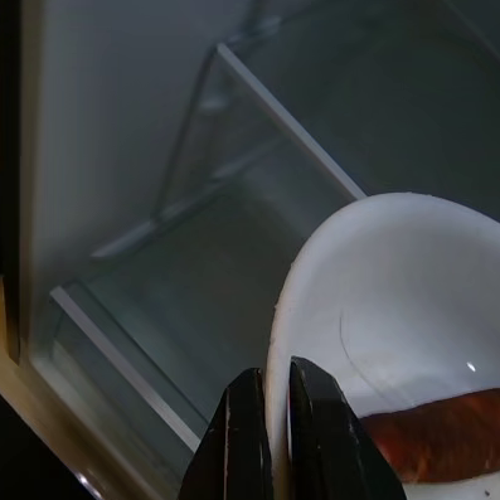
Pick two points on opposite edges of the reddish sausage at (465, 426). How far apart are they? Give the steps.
Physical size ≈ 2.4 cm
Opposite edges: (459, 396), (477, 476)
Size in pixels = √((477 − 459)² + (476 − 396)²) = 82 px
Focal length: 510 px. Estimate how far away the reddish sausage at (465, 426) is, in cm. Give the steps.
Distance from the camera = focal length × physical size ÷ size in pixels = 510 × 2.4 ÷ 82 = 14.9 cm
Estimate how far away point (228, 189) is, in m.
0.541
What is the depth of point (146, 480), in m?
0.599
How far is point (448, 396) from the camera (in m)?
0.171
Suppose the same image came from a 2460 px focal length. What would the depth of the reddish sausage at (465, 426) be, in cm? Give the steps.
Distance from the camera = focal length × physical size ÷ size in pixels = 2460 × 2.4 ÷ 82 = 72.0 cm
